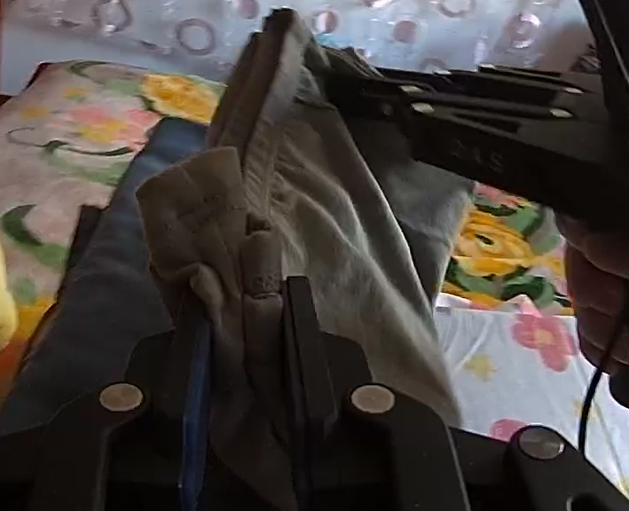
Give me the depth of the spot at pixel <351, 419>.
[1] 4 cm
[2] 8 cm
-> [2] 8 cm
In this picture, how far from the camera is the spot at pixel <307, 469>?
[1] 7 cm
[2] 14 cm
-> [1] 7 cm
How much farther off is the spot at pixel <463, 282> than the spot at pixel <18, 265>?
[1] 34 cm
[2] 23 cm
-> [1] 34 cm
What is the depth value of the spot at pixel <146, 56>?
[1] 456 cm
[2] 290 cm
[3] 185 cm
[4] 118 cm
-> [3] 185 cm
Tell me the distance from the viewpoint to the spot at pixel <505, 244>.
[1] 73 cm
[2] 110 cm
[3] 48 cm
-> [2] 110 cm
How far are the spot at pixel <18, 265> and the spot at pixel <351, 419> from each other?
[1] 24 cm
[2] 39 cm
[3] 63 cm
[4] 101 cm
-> [3] 63 cm
